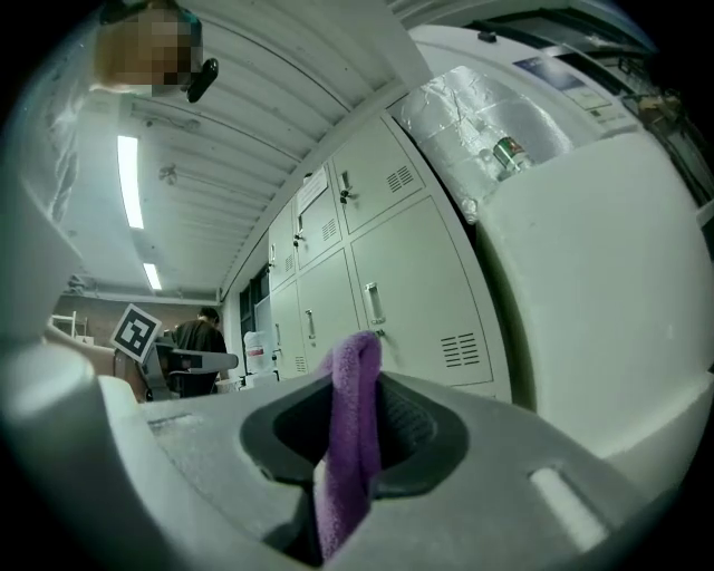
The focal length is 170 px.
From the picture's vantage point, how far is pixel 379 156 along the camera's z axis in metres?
0.468

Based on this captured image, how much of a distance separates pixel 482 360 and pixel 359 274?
360 mm

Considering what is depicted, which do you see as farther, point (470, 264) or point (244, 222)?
point (244, 222)

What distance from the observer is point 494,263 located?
297mm

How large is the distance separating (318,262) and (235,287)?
14.330 feet

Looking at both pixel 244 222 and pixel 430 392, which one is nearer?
pixel 430 392

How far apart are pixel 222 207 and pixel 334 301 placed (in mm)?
2485

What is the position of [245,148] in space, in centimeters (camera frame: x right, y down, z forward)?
(-112.9, -138.6, 124.0)

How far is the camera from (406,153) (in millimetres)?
406

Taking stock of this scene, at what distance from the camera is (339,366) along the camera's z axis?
9.0 centimetres

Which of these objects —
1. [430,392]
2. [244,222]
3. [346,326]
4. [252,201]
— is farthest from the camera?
[244,222]

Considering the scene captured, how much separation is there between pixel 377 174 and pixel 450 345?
50.9cm

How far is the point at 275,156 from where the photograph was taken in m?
1.442

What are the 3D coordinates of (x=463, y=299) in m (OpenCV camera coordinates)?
(0.209, 0.027, 0.300)

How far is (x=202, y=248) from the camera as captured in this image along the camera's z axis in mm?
2431

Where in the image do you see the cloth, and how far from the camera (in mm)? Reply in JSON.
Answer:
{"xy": [355, 379], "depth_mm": 83}

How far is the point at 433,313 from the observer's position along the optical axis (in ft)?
1.106

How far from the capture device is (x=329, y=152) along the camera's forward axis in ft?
4.383

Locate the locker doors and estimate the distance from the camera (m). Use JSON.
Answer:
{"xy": [412, 278], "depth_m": 0.376}
